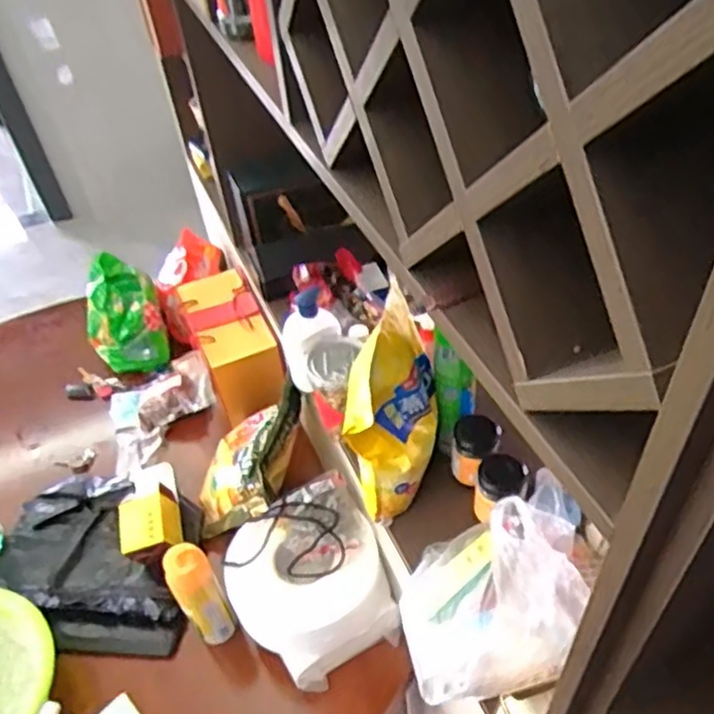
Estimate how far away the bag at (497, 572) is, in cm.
81.6
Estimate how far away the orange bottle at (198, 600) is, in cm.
105.8
